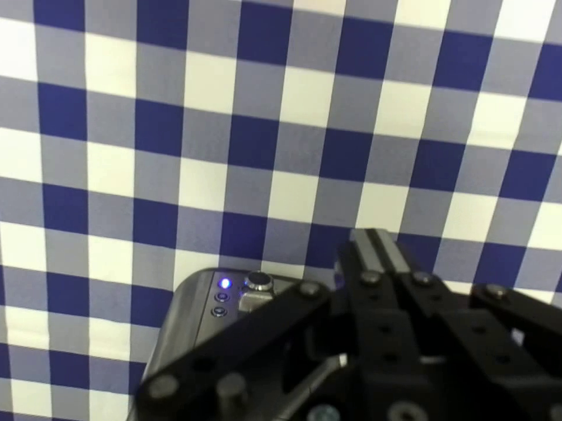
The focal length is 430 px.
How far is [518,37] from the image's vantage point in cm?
33.9

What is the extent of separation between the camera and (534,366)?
85 mm

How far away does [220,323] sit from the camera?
32.1 centimetres

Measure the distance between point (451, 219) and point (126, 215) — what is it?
294 millimetres

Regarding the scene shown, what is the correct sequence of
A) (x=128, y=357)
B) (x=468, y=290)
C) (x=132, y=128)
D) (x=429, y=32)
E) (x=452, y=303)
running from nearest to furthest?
1. (x=452, y=303)
2. (x=429, y=32)
3. (x=132, y=128)
4. (x=468, y=290)
5. (x=128, y=357)

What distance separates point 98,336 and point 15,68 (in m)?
0.256

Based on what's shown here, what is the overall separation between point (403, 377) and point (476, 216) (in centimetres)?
34.3

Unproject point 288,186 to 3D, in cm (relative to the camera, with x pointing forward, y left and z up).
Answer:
(38.1, -0.7, 2.1)

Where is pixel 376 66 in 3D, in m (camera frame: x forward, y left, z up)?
(0.348, -0.077, 0.117)

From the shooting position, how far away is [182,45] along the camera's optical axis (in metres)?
0.347

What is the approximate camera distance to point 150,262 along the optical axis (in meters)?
0.406

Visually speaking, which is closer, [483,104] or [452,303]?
[452,303]

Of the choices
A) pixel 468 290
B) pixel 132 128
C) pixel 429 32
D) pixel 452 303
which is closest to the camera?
pixel 452 303

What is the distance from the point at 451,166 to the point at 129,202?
11.28 inches

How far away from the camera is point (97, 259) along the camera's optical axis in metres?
0.407

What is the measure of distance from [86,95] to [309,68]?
0.185 meters

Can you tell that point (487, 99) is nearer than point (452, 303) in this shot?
No

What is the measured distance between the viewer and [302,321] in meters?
0.108

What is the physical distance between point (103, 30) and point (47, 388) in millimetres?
363

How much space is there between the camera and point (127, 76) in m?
0.355

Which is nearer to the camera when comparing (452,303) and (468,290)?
(452,303)

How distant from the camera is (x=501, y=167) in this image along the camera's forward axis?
1.217 feet

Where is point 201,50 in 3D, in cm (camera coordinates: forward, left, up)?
(34.7, 6.4, 12.9)
